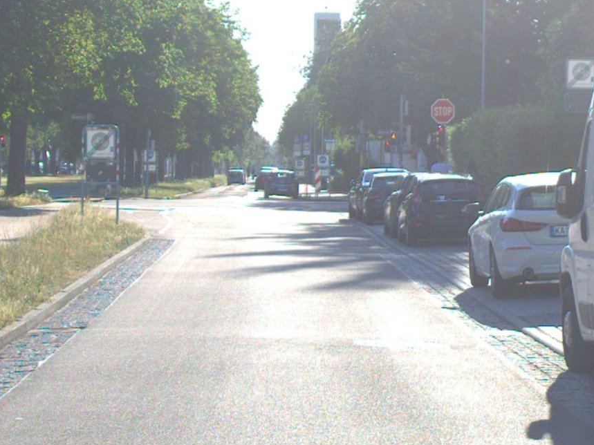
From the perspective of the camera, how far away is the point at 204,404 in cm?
1490

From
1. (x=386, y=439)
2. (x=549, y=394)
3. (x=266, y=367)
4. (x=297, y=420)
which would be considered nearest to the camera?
(x=386, y=439)

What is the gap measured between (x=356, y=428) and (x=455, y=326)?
987 cm

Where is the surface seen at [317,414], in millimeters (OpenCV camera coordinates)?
(126, 1143, 14174)

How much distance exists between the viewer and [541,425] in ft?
46.7

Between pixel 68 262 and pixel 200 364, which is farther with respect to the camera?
pixel 68 262

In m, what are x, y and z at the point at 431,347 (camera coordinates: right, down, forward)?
(1.14, 1.06, 20.17)

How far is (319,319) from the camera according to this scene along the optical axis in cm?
2353

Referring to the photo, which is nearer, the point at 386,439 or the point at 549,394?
the point at 386,439

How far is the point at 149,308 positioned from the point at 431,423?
38.5 ft

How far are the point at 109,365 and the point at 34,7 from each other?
3731cm

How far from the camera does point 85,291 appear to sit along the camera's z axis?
27454 millimetres

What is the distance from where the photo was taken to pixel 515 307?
26526 mm

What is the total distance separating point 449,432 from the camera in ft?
44.6

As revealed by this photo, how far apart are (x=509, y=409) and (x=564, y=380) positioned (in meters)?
2.45

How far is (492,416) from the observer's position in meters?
14.6

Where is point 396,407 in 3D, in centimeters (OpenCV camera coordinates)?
(63, 116, 1499)

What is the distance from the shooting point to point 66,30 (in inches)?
2370

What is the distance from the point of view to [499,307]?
88.0ft

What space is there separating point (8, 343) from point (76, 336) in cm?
165

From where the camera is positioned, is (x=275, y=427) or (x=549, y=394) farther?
(x=549, y=394)

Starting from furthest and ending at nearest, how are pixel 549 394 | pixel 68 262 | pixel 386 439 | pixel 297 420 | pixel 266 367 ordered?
pixel 68 262, pixel 266 367, pixel 549 394, pixel 297 420, pixel 386 439

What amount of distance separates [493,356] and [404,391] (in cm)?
363
